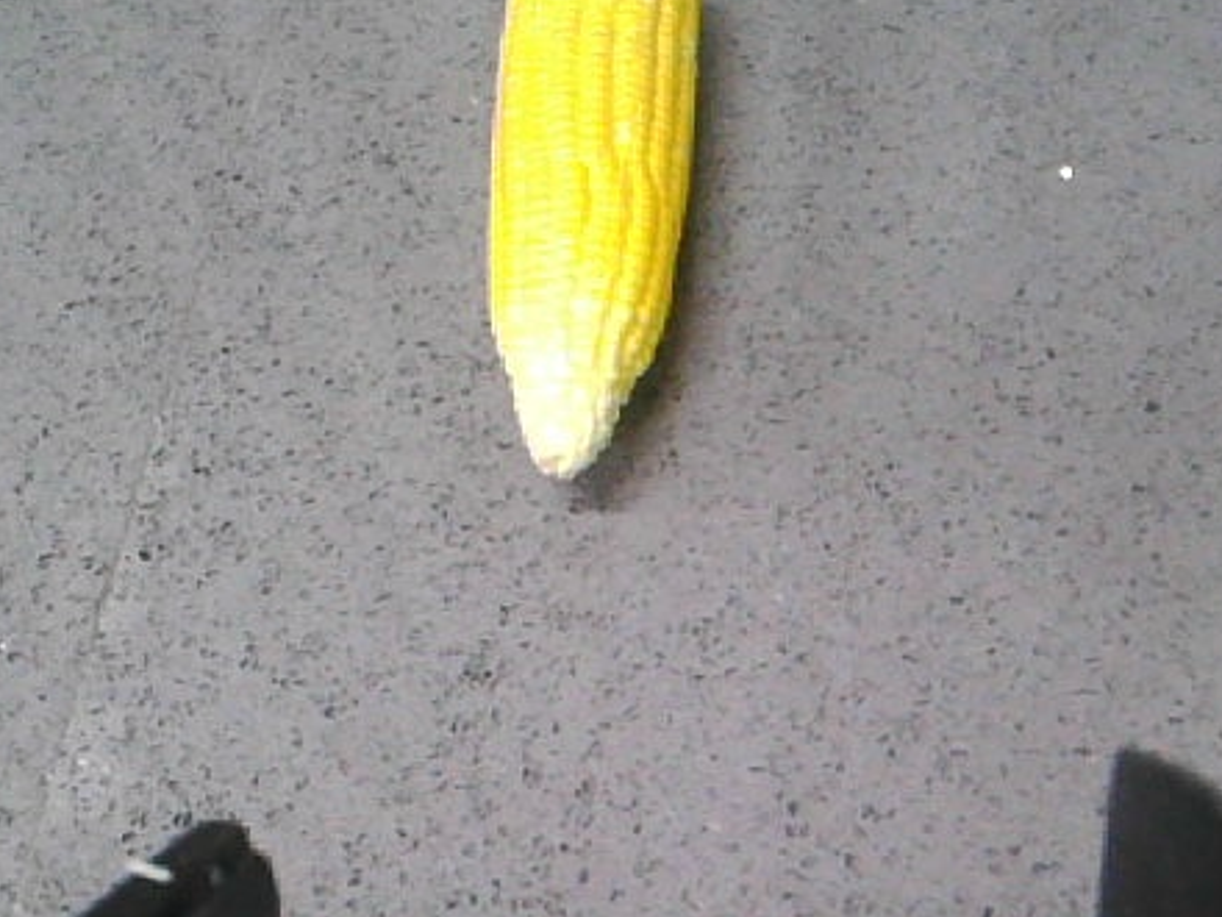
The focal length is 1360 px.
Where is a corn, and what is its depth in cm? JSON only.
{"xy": [590, 162], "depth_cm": 31.4}
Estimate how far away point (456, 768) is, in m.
0.278
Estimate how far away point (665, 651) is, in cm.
29.1
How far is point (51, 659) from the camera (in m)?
0.294
